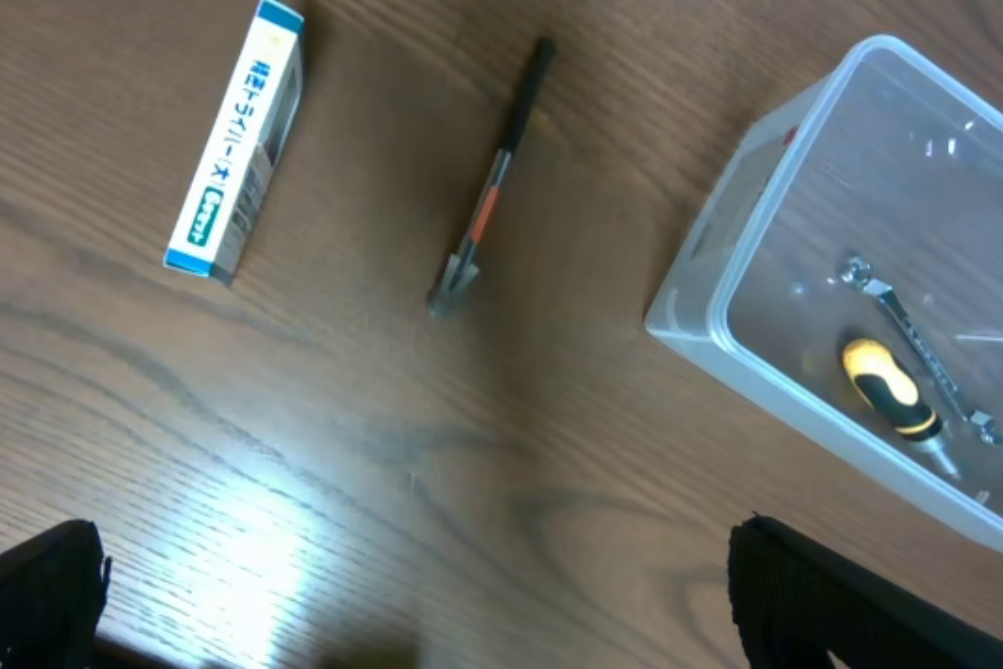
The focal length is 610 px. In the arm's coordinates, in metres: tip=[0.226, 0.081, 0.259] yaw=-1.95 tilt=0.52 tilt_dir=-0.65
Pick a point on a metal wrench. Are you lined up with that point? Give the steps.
Metal wrench: pixel (855, 275)
Going straight down, the gripper lands at: (360, 407)
Error right in the image ≈ 0.331 m
Error up in the image ≈ 0.090 m
Image right, in the arm's axes = (cos(yaw), sin(yaw)) = (cos(-1.95), sin(-1.95)) = (-0.370, -0.929)
Image up, in the arm's axes = (-sin(yaw), cos(yaw)) = (0.929, -0.370)
Move = error right × image right + error up × image up = 0.331 × (-0.370, -0.929) + 0.090 × (0.929, -0.370) = (-0.039, -0.341) m
Goal = tip + move = (0.226, 0.081) + (-0.039, -0.341) = (0.187, -0.260) m
Length of the move = √((-0.039)² + (-0.341)²) = 0.343 m
Lined up (within 0.02 m)? 0.343 ≥ 0.02, so no
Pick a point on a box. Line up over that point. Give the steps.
Box: pixel (216, 218)
Going straight down, the gripper lands at: (360, 407)
Error right in the image ≈ -0.070 m
Error up in the image ≈ 0.093 m
Image right, in the arm's axes = (cos(yaw), sin(yaw)) = (cos(-1.95), sin(-1.95)) = (-0.370, -0.929)
Image up, in the arm's axes = (-sin(yaw), cos(yaw)) = (0.929, -0.370)
Move = error right × image right + error up × image up = -0.070 × (-0.370, -0.929) + 0.093 × (0.929, -0.370) = (0.112, 0.031) m
Goal = tip + move = (0.226, 0.081) + (0.112, 0.031) = (0.338, 0.112) m
Length of the move = √(0.112² + 0.031²) = 0.116 m
Lined up before the move (within 0.02 m)? 0.116 ≥ 0.02, so no
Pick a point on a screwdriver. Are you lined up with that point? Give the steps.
Screwdriver: pixel (881, 378)
Going straight down, the gripper lands at: (360, 407)
Error right in the image ≈ 0.332 m
Error up in the image ≈ 0.021 m
Image right, in the arm's axes = (cos(yaw), sin(yaw)) = (cos(-1.95), sin(-1.95)) = (-0.370, -0.929)
Image up, in the arm's axes = (-sin(yaw), cos(yaw)) = (0.929, -0.370)
Move = error right × image right + error up × image up = 0.332 × (-0.370, -0.929) + 0.021 × (0.929, -0.370) = (-0.103, -0.316) m
Goal = tip + move = (0.226, 0.081) + (-0.103, -0.316) = (0.123, -0.235) m
Length of the move = √((-0.103)² + (-0.316)²) = 0.332 m
Lined up (within 0.02 m)? 0.332 ≥ 0.02, so no
